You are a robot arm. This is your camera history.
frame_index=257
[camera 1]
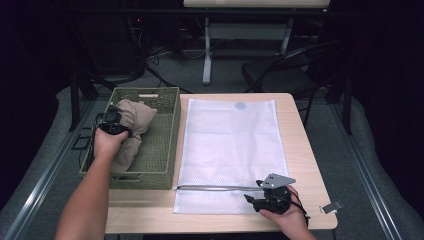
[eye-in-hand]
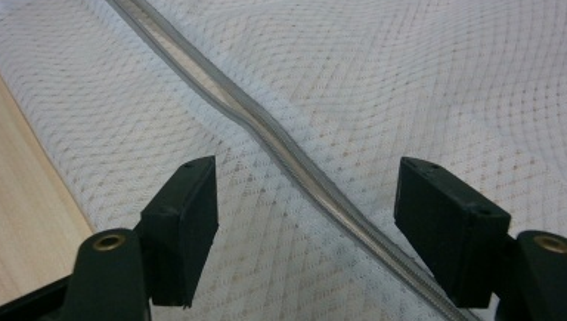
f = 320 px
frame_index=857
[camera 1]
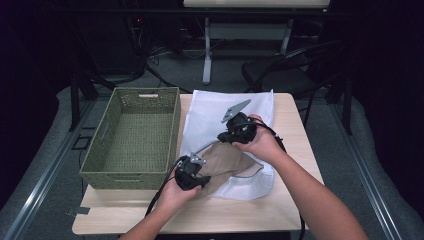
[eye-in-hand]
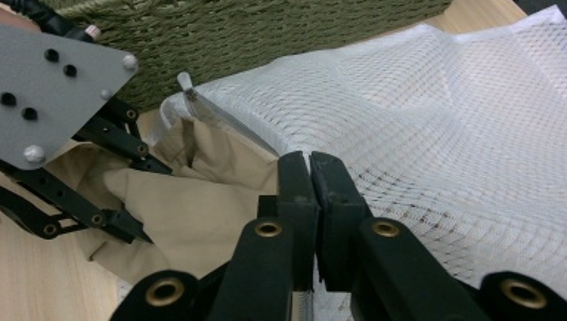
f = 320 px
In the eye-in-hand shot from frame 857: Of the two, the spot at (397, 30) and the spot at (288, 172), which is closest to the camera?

The spot at (288, 172), by the look of it.

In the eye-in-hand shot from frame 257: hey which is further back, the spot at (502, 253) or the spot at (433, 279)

The spot at (433, 279) is deeper.

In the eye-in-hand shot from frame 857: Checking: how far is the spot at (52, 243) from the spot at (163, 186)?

~12.4 centimeters

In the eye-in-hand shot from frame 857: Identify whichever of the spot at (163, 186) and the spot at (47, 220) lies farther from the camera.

Probably the spot at (163, 186).

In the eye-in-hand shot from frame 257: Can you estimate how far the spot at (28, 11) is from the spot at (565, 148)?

Roughly 31.9 centimeters.

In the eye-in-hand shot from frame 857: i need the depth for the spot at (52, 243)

It's 24.2 centimeters away.

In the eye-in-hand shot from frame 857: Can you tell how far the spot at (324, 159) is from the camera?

I'd estimate 10.5 centimeters.

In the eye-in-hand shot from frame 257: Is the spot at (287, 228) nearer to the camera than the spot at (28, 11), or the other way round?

The spot at (287, 228), it seems.

